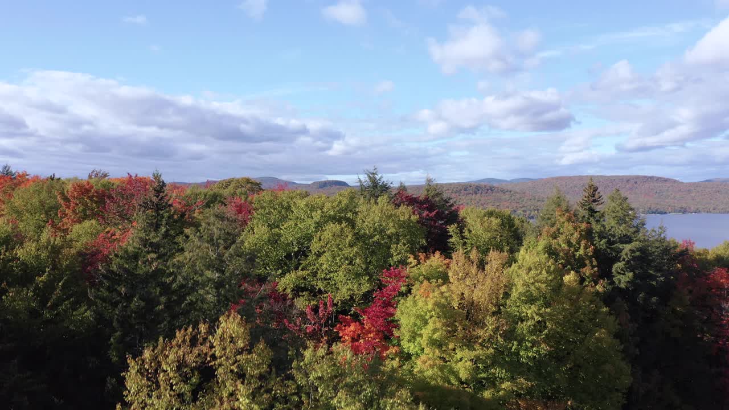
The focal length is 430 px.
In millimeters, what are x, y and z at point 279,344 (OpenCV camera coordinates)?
(-3659, 6024, 18391)

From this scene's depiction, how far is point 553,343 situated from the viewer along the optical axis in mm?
25938

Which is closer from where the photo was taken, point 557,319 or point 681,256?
point 557,319

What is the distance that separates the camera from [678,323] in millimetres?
36969

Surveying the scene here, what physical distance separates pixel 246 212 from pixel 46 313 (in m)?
26.1

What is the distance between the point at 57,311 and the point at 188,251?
7.36m

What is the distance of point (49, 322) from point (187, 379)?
9814 millimetres

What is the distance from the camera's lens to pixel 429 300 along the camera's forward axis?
22828 mm

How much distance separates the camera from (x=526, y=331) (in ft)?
77.8

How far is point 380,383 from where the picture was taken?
15219mm

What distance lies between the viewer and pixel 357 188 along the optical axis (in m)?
68.4

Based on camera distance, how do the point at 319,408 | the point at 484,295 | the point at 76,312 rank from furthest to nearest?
the point at 484,295
the point at 76,312
the point at 319,408

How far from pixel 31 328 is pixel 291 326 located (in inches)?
452

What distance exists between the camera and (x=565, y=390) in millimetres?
25359

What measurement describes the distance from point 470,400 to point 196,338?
12.4m

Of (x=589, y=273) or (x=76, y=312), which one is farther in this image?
(x=589, y=273)

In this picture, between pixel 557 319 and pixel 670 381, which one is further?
pixel 670 381

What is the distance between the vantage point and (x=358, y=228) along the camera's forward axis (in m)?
38.1

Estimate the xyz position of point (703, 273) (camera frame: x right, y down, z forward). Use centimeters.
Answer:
(3820, 766, 4788)

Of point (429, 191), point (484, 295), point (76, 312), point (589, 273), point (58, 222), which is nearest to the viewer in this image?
point (76, 312)

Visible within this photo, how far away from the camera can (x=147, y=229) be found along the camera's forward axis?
22.7 m

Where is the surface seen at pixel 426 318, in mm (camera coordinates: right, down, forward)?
(3525, 6482, 24250)

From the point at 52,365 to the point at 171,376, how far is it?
28.3ft
